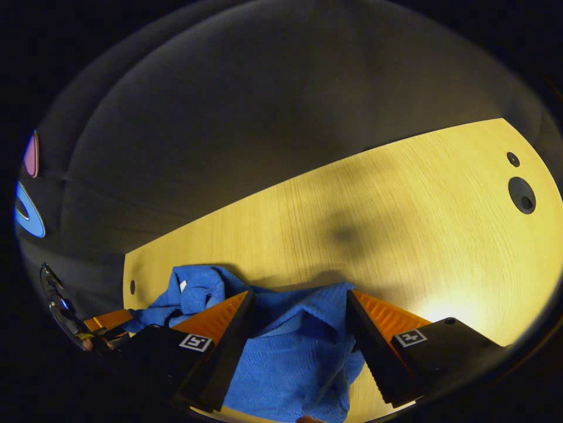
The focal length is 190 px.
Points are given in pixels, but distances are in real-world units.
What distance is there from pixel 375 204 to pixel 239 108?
18.5 centimetres

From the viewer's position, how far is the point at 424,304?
4.54 inches

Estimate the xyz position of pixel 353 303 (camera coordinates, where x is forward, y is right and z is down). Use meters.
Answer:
(0.115, 0.052, 0.076)

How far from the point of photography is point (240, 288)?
0.667 ft

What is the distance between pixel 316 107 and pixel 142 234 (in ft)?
1.643

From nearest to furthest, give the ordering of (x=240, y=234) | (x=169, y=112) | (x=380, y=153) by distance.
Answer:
(x=169, y=112) < (x=380, y=153) < (x=240, y=234)

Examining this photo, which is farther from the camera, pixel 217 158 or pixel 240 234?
pixel 240 234

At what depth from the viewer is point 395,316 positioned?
8.4 cm

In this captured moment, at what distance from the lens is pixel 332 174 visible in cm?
23.9

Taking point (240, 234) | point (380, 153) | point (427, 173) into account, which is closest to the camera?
point (427, 173)

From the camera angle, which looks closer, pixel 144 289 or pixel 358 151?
pixel 358 151

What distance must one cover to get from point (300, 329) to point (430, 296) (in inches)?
5.09

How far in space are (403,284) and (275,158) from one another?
0.735 ft

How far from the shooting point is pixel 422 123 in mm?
181

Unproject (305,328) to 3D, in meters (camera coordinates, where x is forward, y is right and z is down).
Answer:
(0.140, 0.020, 0.121)

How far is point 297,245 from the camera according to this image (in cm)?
21.5

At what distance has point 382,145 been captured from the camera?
8.63 inches

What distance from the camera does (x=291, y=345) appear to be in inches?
5.26

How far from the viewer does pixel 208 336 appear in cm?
7.5

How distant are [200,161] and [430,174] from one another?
28.9 cm

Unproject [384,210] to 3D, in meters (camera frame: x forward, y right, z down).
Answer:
(0.182, 0.111, -0.002)

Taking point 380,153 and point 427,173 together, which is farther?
point 380,153

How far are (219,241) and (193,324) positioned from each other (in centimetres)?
20.4
